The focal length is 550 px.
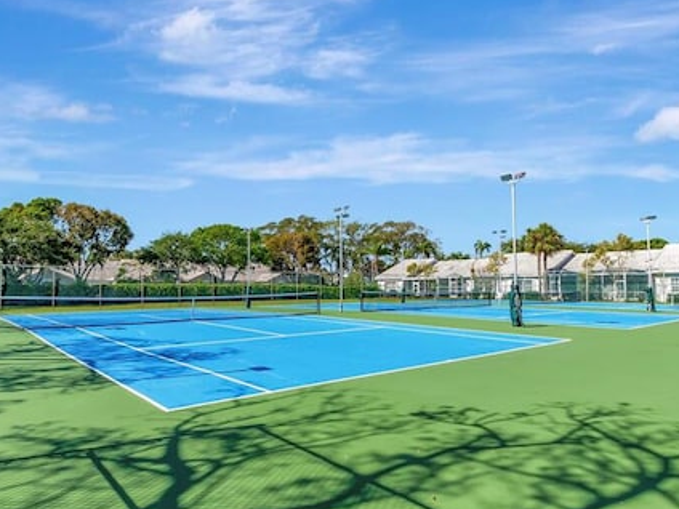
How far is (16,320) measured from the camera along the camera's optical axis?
73.7 ft

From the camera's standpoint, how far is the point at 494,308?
32.4 meters

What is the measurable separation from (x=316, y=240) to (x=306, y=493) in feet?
219

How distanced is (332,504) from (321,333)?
1282 centimetres

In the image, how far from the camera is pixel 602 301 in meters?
42.2

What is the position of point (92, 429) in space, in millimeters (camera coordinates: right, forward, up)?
(-2714, 5853, -1923)

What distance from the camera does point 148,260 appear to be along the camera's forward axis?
184ft

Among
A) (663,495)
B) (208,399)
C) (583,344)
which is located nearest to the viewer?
(663,495)

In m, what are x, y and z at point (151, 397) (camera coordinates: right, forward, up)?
(-2.63, 7.48, -2.00)

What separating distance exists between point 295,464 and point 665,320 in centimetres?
2226

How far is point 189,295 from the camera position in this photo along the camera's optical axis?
3821 centimetres

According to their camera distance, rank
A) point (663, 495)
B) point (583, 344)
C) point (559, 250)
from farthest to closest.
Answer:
1. point (559, 250)
2. point (583, 344)
3. point (663, 495)

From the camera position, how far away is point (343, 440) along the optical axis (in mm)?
5467

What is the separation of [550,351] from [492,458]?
27.8 ft

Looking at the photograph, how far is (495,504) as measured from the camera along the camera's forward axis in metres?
3.88

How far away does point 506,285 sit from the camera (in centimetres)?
5724

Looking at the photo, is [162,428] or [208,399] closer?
[162,428]

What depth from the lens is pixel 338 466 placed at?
4.69 m

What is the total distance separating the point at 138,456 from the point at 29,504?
3.78 feet

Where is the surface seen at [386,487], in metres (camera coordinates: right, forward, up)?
(0.37, 4.22, -1.84)

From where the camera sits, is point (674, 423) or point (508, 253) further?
point (508, 253)

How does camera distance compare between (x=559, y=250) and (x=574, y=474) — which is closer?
(x=574, y=474)

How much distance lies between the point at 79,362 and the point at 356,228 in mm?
70040
